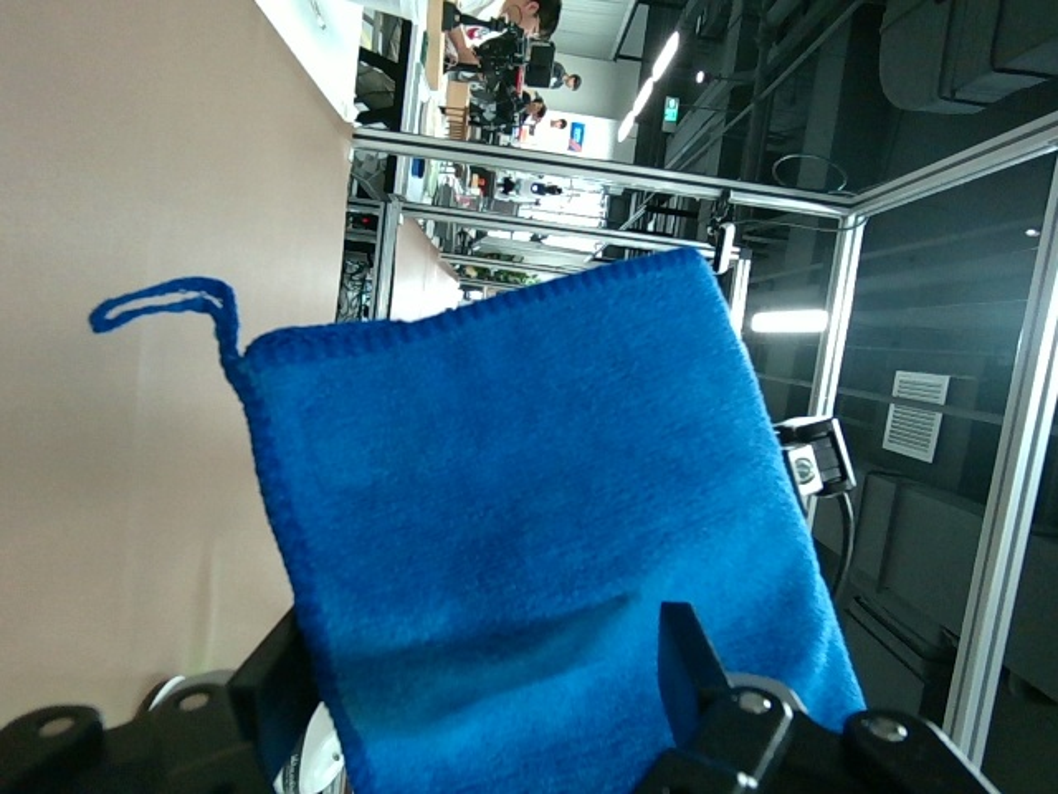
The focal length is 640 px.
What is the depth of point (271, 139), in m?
1.010
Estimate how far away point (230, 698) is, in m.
0.114
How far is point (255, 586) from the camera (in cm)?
116.6
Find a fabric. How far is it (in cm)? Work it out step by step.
Location: (501, 475)
Endpoints: (290, 573), (767, 420)
Span in pixels = sqrt((767 - 290)^2 + (573 - 420)^2) = 501 px
True span: about 13.4 cm
Depth = focal length * true span / span in pixels = 640 * 13.4 / 501 = 17.1 cm
